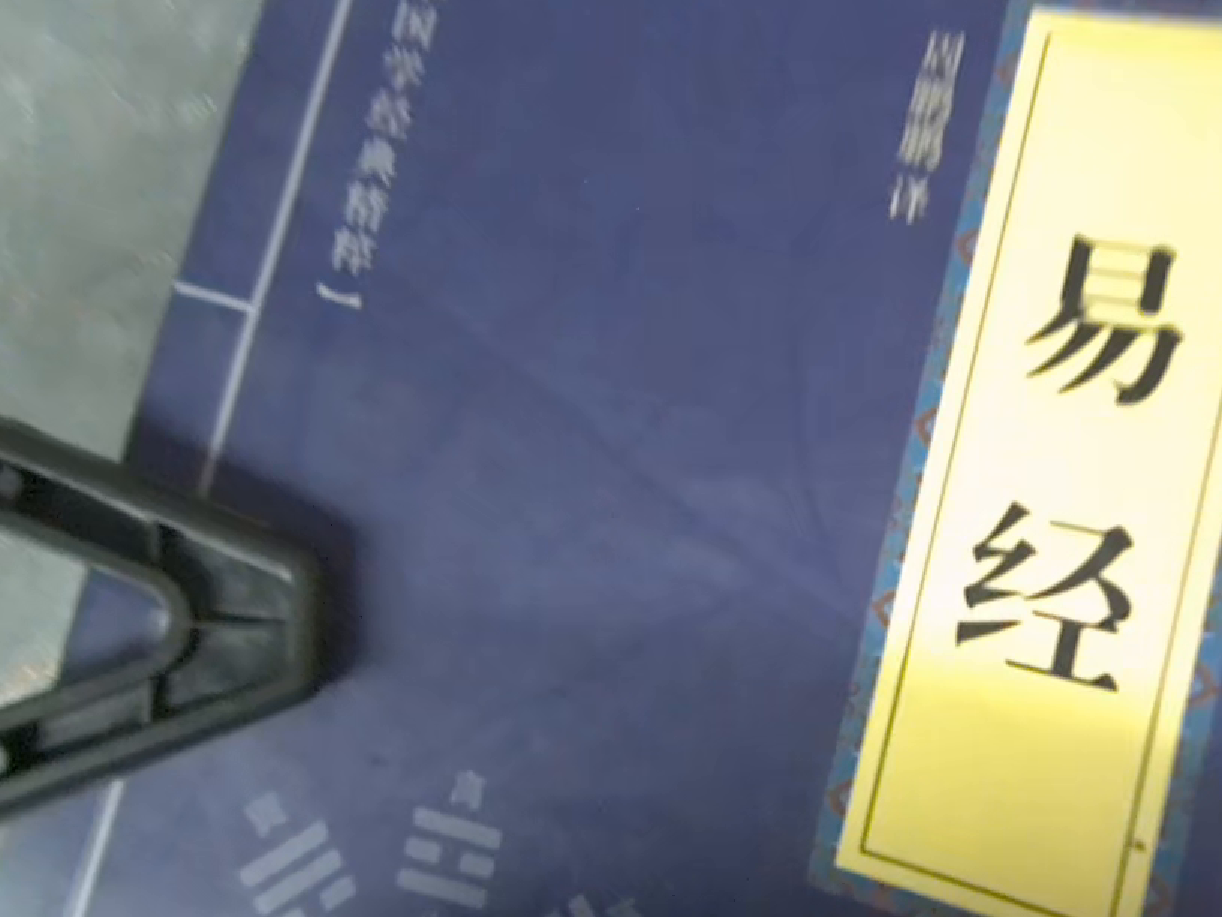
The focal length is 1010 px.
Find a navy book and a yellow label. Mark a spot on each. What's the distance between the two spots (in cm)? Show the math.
Navy book: pixel (794, 330), depth ≈ 10.8 cm
Yellow label: pixel (1153, 137), depth ≈ 10.6 cm
Offset in the image plane ≈ 4.2 cm
Depth offset = 10.8 - 10.6 = 0.2 cm
Straight-line distance = √(offset in the image plane² + depth offset²) = √(4.2² + 0.2²) = 4.2 cm
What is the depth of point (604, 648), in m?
0.109
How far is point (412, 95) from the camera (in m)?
0.115
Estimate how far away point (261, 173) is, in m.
0.115
